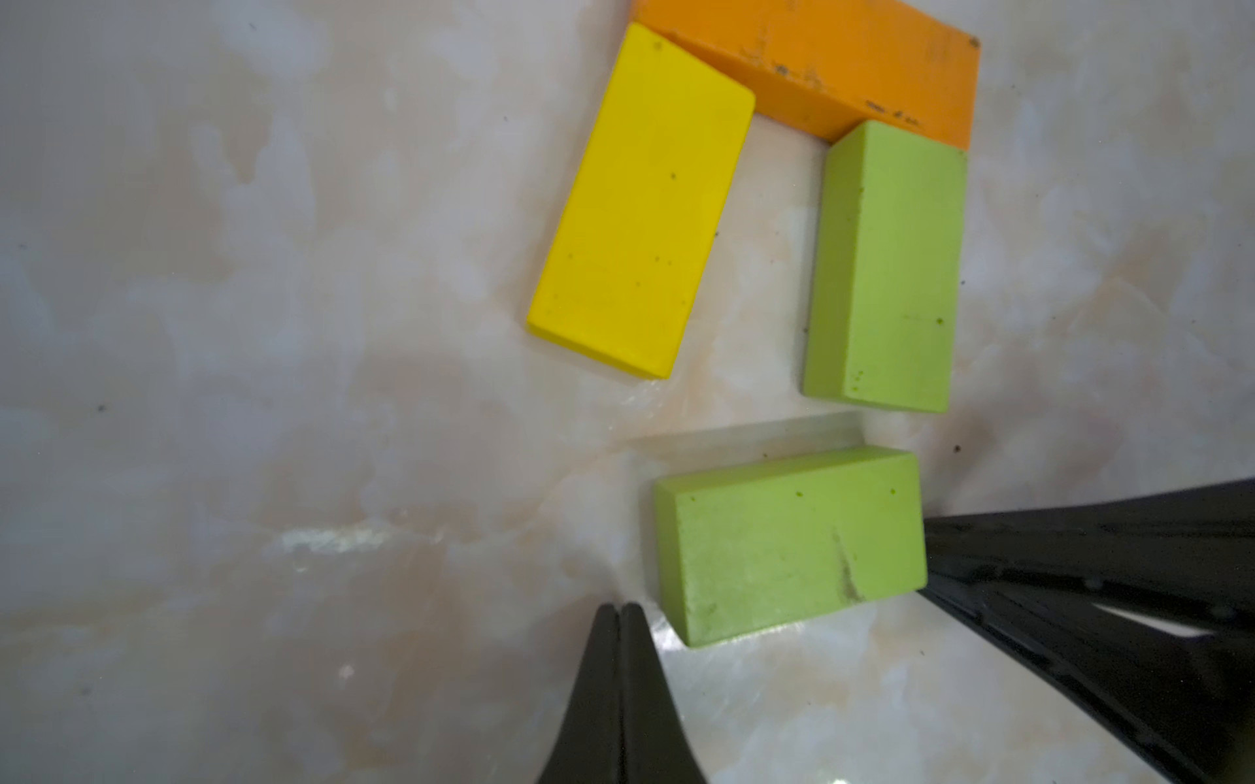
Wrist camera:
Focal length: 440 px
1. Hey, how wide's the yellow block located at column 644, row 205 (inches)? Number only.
1.2
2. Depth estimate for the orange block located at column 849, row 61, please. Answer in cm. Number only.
9.8
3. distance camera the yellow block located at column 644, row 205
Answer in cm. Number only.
8.6
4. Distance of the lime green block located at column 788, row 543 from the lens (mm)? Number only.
93
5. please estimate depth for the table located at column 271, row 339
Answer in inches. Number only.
3.3
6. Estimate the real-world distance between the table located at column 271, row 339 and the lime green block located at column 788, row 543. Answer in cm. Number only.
10.9
